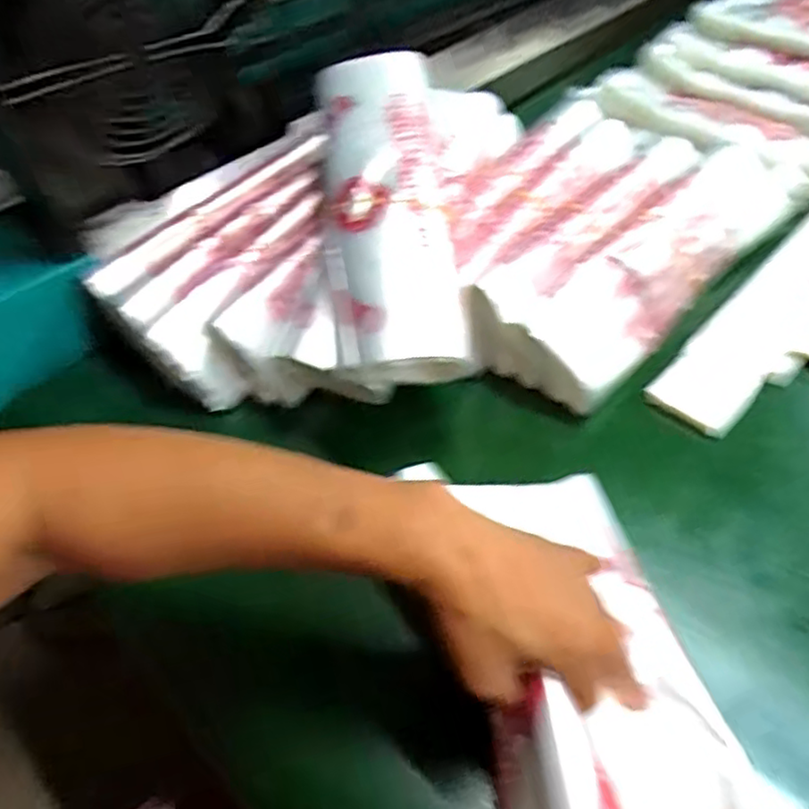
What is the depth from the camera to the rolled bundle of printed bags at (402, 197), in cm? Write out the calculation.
Edge pixels: (355, 57), (411, 382)
Actual size parallel to the image plane: about 25.9 cm
Size in pixels = sqrt((411 - 355)^2 + (382 - 57)^2) = 330 px
Focal length: about 660 px
Depth = focal length * actual size / size in pixels = 660 * 25.9 / 330 = 51.8 cm
